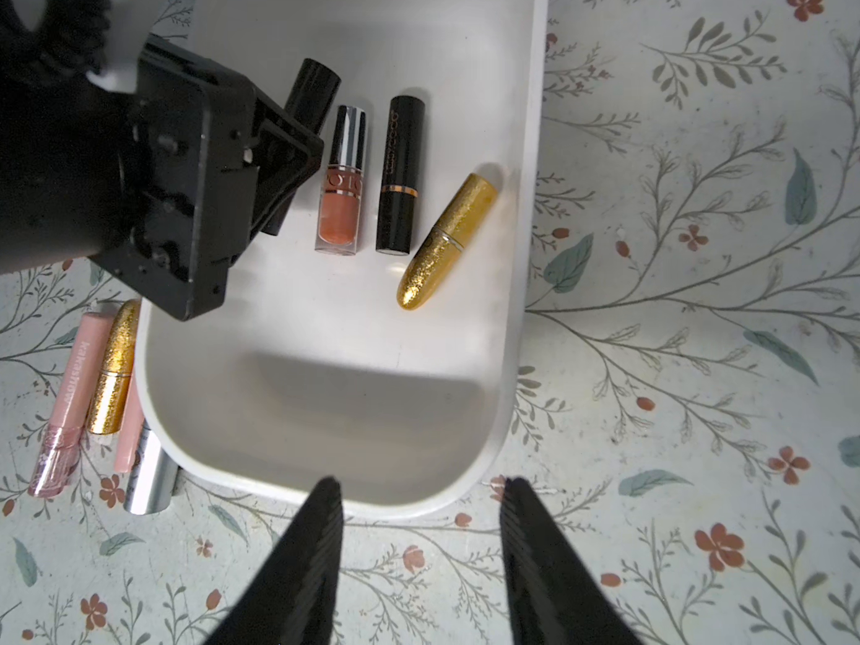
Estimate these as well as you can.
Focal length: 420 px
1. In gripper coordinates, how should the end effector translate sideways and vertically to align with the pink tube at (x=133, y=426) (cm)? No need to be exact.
You'd move 17 centimeters to the left and 10 centimeters down.
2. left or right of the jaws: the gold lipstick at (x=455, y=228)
Should be right.
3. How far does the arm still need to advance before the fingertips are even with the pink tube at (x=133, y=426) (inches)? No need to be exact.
Looks like 4 inches.
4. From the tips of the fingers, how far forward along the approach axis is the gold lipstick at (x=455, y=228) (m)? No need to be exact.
0.14 meters along the approach axis.
